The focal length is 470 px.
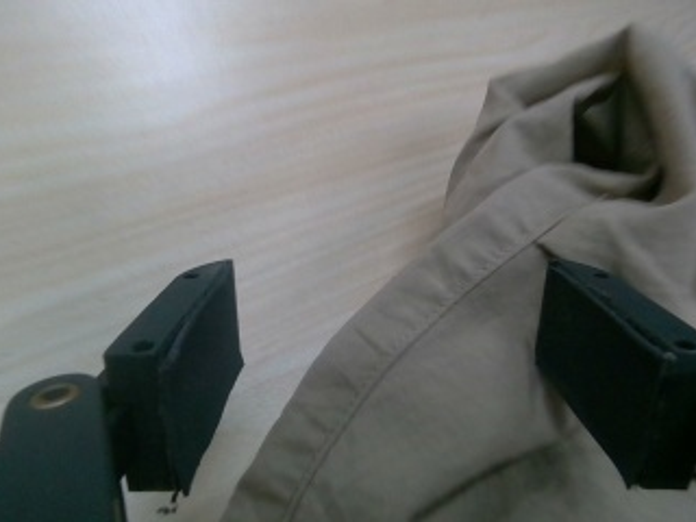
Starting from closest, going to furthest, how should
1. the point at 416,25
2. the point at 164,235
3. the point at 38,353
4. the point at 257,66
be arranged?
the point at 38,353 < the point at 164,235 < the point at 257,66 < the point at 416,25

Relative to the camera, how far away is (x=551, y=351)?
3.77 inches

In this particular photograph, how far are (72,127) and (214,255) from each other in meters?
0.068

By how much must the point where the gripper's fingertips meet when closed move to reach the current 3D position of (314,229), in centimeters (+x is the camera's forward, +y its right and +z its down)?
(5.4, -2.1, -1.8)

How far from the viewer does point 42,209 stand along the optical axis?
0.457ft

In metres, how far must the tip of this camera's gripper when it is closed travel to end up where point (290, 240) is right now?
0.058

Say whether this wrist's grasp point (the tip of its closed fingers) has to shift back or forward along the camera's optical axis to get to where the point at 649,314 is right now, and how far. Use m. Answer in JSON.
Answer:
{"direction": "back", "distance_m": 0.037}

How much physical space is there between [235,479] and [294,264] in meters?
0.073

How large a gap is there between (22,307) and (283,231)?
0.079 metres

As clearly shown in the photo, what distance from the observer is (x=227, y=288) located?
0.304 ft

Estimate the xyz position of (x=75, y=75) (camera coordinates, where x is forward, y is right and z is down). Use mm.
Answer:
(171, -101, -69)

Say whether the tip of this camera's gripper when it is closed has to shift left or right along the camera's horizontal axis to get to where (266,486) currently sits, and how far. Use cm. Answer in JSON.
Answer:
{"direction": "left", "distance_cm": 2.5}

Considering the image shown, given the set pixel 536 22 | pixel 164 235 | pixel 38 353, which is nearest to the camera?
pixel 38 353

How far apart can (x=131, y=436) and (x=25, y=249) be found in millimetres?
93

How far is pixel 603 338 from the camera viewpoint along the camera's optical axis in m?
0.079

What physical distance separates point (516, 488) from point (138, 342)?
0.098 meters

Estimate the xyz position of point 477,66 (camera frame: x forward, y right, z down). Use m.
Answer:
(0.262, 0.072, -0.108)

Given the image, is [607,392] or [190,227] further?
[190,227]

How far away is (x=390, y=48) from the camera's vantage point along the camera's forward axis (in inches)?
9.60

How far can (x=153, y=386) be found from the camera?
0.066 m

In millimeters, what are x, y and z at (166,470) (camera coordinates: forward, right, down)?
(69, -27, 31)

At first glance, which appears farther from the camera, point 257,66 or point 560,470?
point 257,66

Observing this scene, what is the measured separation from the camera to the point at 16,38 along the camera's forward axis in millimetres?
171

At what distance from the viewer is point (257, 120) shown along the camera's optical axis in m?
0.187

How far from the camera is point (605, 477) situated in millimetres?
119

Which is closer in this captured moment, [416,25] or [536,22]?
[416,25]

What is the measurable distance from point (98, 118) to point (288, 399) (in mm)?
118
